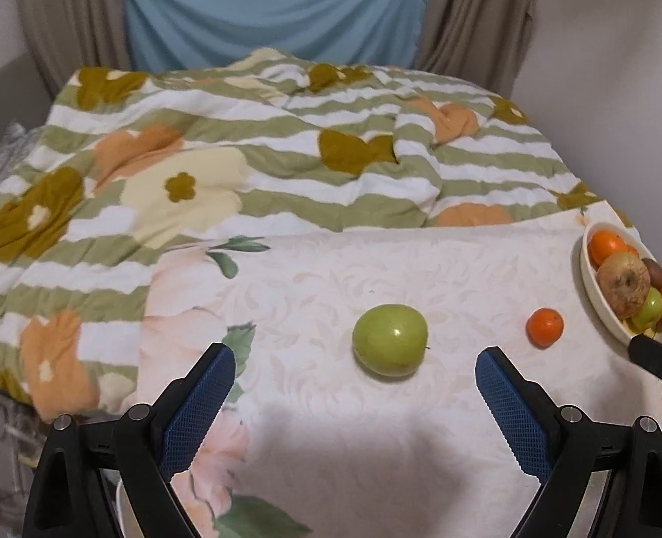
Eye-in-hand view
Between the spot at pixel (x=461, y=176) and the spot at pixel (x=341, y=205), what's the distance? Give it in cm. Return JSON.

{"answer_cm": 32.7}

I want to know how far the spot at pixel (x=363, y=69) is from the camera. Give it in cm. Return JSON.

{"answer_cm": 94.3}

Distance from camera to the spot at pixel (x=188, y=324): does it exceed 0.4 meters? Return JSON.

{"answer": false}

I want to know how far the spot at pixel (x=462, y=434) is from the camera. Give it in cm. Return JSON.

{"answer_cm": 20.2}

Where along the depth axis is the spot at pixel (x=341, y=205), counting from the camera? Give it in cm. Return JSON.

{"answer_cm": 57.0}

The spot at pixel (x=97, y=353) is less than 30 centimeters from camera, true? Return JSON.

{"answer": false}

